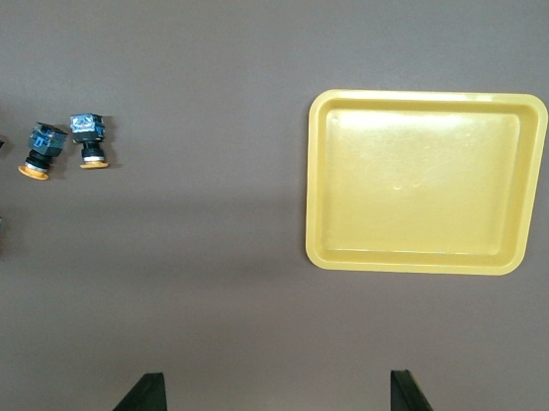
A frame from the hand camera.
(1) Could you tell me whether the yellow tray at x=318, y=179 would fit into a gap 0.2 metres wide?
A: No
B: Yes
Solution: A
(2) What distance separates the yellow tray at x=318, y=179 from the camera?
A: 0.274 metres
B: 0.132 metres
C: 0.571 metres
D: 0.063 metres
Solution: C
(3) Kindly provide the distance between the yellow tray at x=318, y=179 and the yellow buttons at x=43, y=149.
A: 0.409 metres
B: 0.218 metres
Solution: A
